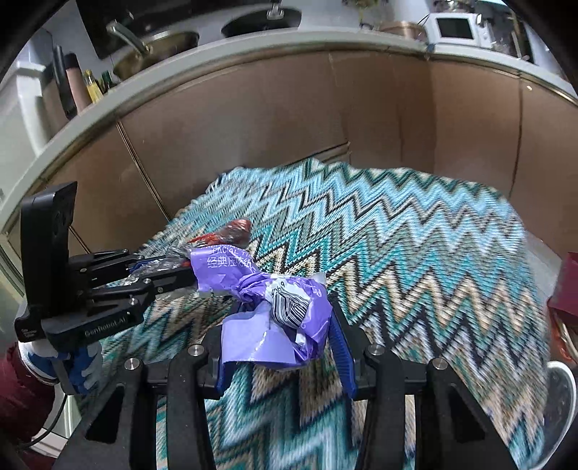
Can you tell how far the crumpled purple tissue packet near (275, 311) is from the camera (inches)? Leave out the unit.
3.8
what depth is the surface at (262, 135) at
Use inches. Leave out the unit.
20.1
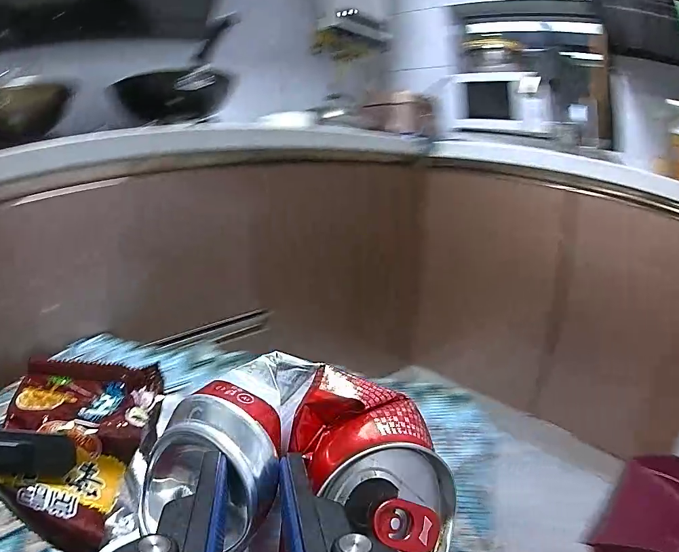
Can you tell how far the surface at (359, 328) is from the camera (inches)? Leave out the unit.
44.5
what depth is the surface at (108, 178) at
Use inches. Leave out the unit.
23.1
